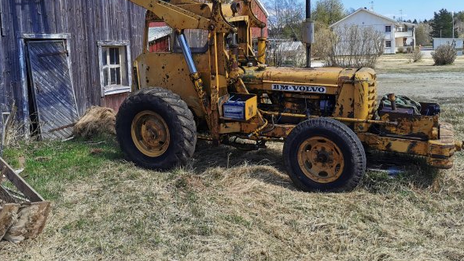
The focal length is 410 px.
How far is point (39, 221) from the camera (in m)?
3.945
